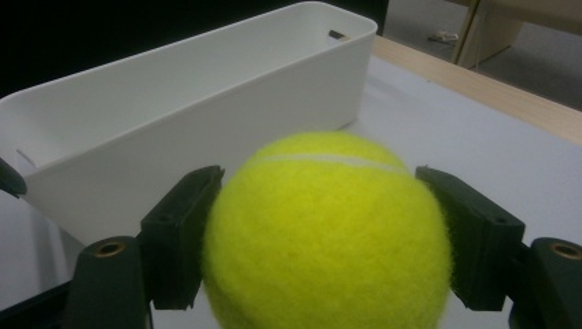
Prompt: If you stretched a string from point (x=564, y=17) straight to point (x=496, y=170), how long would it be?
[1] 50.3 centimetres
[2] 100.1 centimetres
[3] 141.2 centimetres
[4] 71.0 centimetres
Response: 3

Prompt: If you stretched a string from point (x=475, y=177) straight to point (x=76, y=132), how long would it be?
[1] 16.6 centimetres
[2] 8.4 centimetres
[3] 32.6 centimetres
Response: 3

Prompt: If you stretched a string from point (x=321, y=61) straight to point (x=527, y=96), how long would it be?
[1] 16.6 centimetres
[2] 30.4 centimetres
Response: 2

